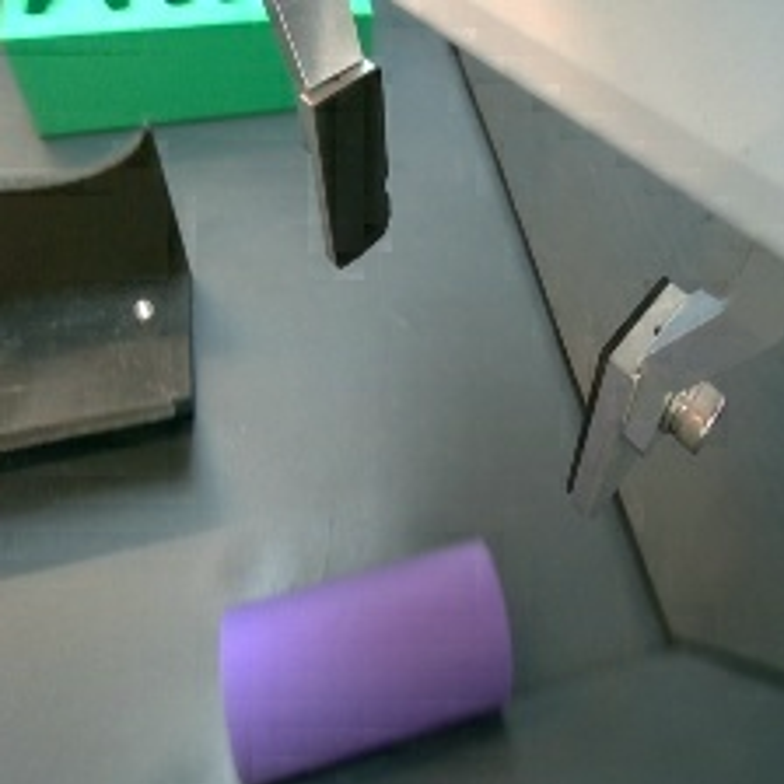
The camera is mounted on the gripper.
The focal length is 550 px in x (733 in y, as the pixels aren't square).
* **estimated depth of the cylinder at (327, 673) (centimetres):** 19
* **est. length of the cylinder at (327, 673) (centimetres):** 10
